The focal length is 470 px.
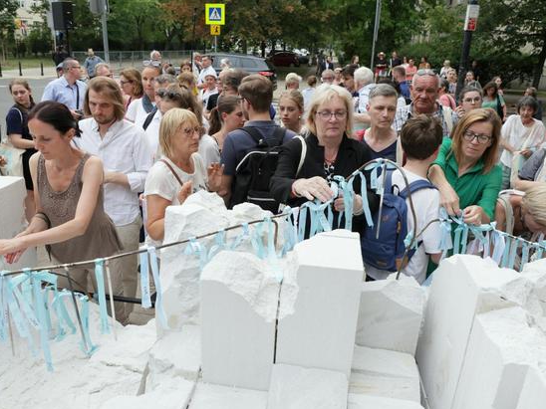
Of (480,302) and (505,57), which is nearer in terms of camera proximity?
(480,302)

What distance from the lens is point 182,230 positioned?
2025 mm

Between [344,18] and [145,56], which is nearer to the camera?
[344,18]

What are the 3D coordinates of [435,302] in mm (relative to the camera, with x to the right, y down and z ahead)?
(685, 411, 1963)

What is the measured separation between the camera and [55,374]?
2.21 m

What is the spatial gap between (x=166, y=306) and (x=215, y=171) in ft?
5.38

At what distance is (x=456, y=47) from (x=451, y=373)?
22.9 meters

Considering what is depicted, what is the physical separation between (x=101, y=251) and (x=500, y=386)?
2.58 m

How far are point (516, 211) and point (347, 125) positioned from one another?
126 cm

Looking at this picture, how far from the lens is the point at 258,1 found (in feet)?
103

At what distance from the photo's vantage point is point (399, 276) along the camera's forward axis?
82.2 inches

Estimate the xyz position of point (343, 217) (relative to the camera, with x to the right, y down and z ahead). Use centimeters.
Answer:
(42, 8, 277)

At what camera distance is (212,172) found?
3478mm

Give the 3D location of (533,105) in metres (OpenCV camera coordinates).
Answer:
(3.55, -1.35, 6.34)

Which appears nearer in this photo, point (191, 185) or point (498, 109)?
point (191, 185)

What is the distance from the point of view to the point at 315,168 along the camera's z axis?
300 cm

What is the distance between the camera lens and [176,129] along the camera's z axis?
3266 mm

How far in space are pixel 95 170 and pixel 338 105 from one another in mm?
1572

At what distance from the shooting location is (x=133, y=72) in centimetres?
639

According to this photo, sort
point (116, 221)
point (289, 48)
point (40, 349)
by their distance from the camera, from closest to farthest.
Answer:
point (40, 349)
point (116, 221)
point (289, 48)

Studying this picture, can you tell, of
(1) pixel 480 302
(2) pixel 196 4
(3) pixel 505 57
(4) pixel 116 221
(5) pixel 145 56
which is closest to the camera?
(1) pixel 480 302

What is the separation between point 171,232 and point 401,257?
4.28 ft

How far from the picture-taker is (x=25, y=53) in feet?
138
